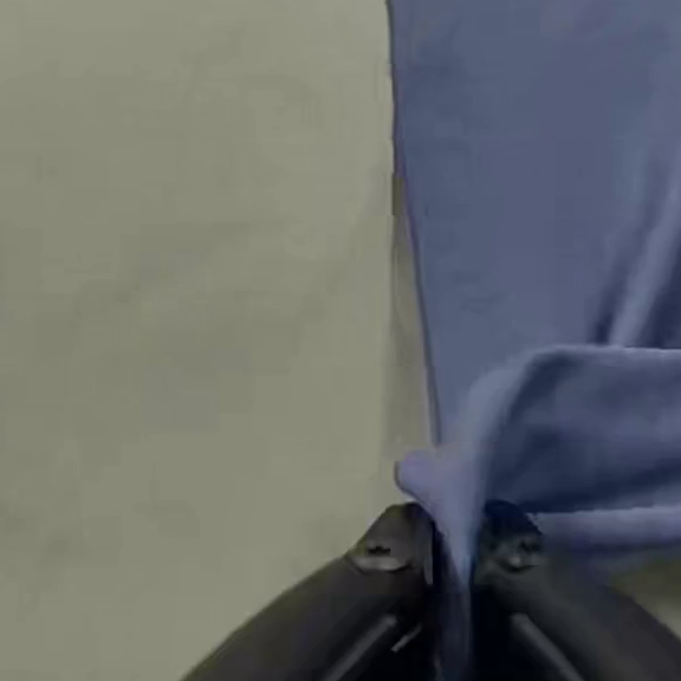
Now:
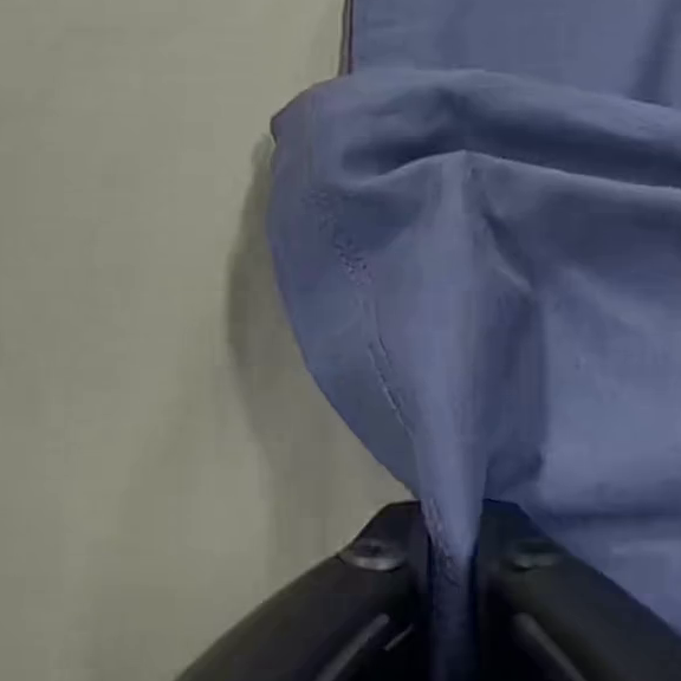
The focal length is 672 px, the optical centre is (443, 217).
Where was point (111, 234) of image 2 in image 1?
[228, 430]
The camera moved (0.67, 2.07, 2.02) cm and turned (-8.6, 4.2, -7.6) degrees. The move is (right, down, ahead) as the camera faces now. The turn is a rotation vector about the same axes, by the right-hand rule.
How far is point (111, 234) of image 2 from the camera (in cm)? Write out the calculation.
In image 1: (228, 430)
Lens distortion: too large to triangulate
Estimated depth ≈ 17.1 cm
